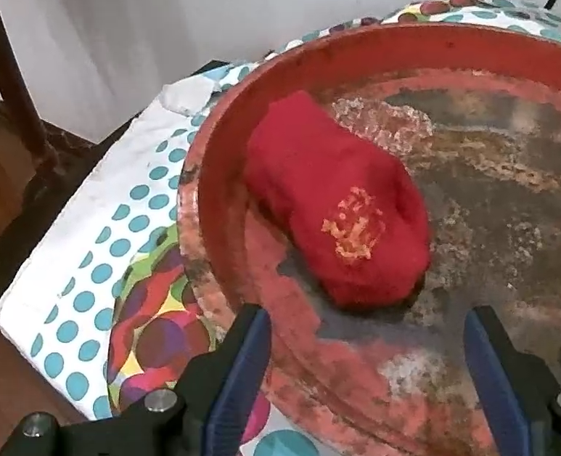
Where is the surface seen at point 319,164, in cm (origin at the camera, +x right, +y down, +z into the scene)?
(1.7, -2.7, 18.9)

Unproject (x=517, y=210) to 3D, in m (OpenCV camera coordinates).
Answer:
(0.128, -0.008, 0.217)

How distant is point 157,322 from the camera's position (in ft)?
0.66

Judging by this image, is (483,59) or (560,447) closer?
(560,447)

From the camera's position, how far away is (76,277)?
420mm

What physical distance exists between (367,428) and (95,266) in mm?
353

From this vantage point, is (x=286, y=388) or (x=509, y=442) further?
(x=286, y=388)

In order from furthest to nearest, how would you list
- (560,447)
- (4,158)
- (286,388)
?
(4,158), (286,388), (560,447)

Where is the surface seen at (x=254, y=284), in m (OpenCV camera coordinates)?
(-0.012, 0.026, 0.205)

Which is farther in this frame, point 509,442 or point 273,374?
point 273,374

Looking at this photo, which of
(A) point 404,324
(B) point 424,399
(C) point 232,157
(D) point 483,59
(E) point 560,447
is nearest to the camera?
(E) point 560,447

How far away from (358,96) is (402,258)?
17.2cm

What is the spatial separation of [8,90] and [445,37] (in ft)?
2.88

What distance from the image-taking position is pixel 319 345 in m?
0.18

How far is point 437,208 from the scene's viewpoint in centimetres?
22.5

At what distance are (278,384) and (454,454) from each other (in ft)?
0.24

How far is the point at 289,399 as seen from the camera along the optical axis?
0.13 metres

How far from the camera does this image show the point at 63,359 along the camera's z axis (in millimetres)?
355

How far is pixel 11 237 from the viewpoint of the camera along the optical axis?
470 millimetres

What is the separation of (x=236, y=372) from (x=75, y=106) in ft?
4.16

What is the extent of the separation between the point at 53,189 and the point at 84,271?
6.40 inches

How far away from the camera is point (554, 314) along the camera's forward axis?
17.1cm

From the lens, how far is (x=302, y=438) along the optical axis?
0.15 metres
